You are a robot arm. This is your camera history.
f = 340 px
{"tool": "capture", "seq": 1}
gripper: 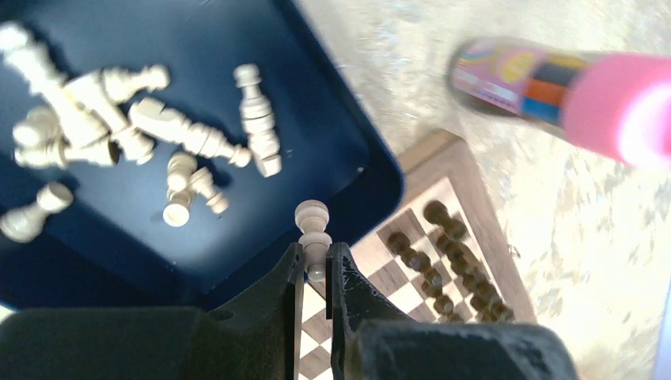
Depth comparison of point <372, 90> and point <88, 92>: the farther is point <372, 90>.
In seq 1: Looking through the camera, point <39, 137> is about 6.0 in away.
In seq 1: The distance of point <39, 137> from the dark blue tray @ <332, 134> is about 5.8 in.
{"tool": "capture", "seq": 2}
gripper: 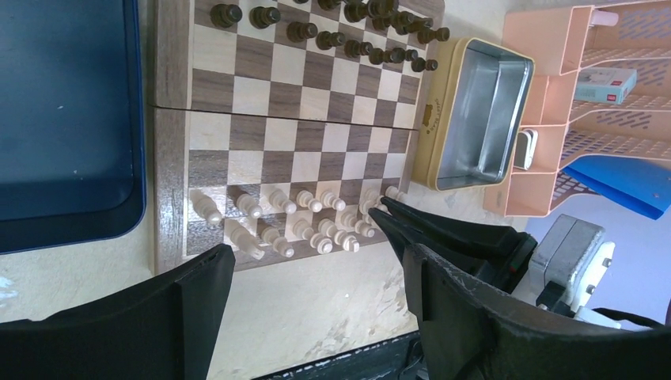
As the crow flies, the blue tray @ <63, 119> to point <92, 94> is 0.9 in.
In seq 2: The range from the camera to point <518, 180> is 23.4 in.
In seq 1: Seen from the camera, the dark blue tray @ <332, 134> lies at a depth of 8.7 in.
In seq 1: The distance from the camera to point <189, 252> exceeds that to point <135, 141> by 2.0 in.
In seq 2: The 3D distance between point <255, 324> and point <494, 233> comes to 10.7 in.
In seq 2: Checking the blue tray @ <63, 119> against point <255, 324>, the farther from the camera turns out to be point <255, 324>.
